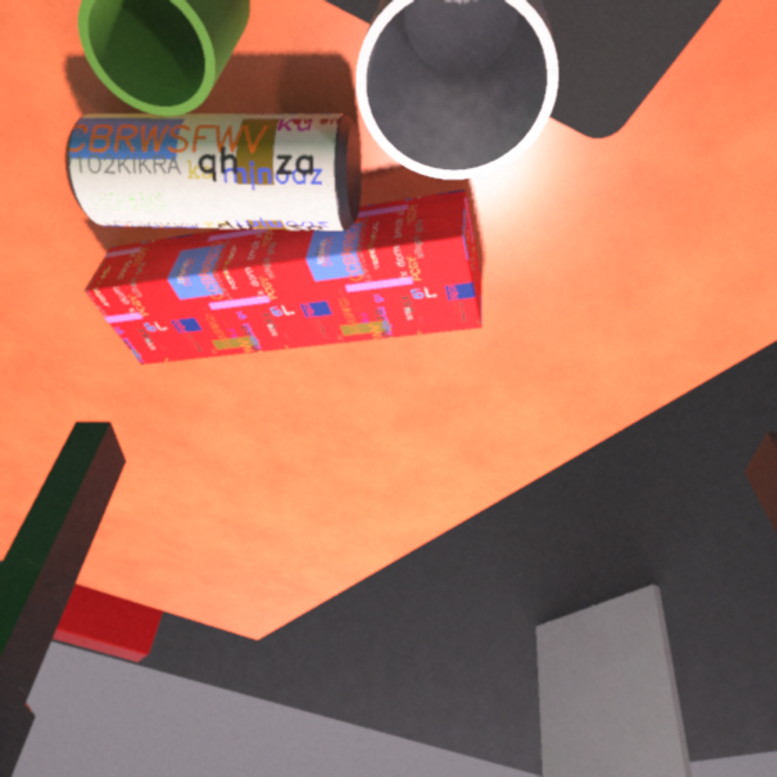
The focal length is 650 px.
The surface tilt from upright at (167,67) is 1°.
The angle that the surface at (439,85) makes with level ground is 75°.
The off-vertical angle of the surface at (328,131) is 15°.
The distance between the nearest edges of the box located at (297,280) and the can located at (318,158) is 1 centimeter.
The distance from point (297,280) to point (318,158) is 8 centimeters.
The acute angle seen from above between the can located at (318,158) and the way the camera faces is 82°.
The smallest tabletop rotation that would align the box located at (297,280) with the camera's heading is 71°.
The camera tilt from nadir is 50°.
